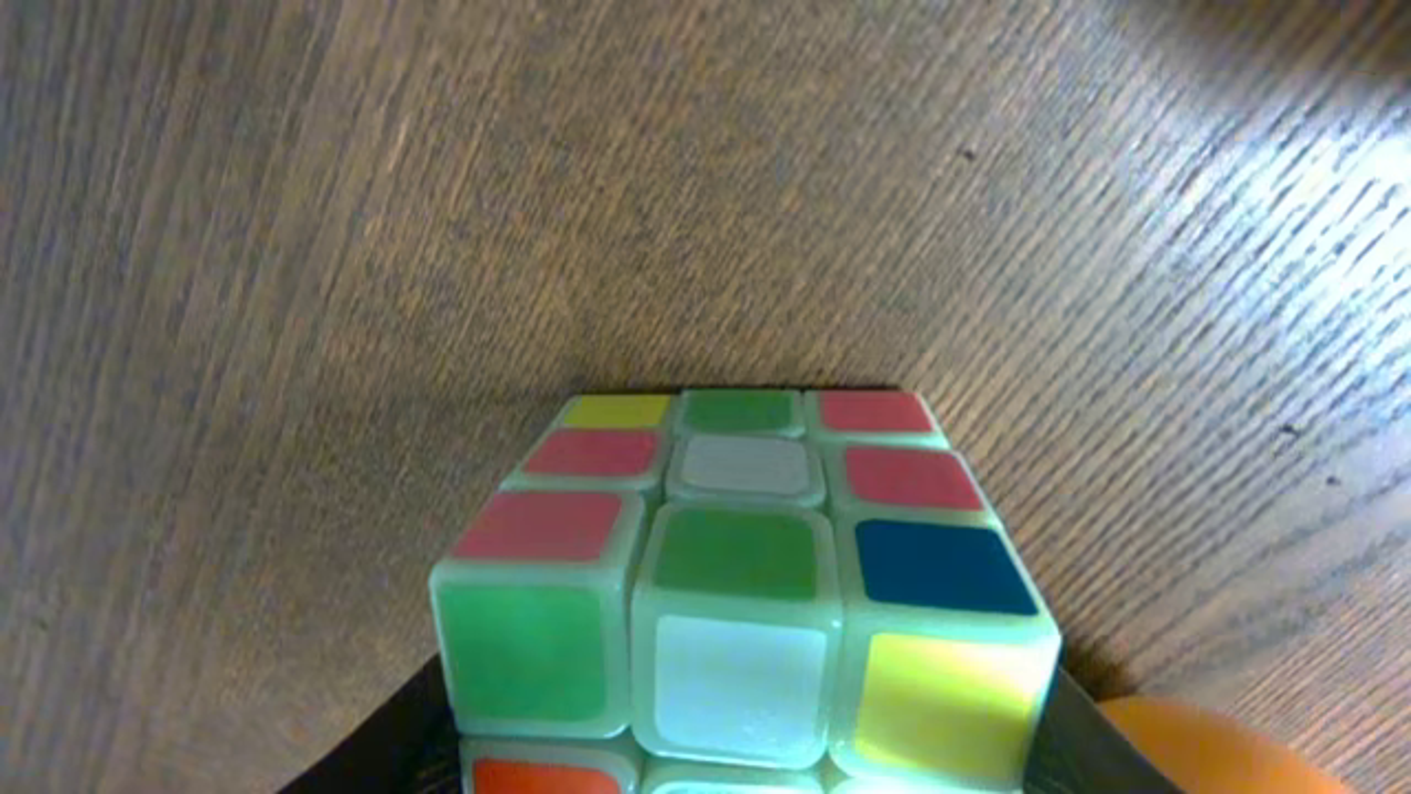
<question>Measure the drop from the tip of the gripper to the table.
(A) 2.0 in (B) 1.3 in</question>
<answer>B</answer>
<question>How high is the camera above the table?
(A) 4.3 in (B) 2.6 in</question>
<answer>A</answer>
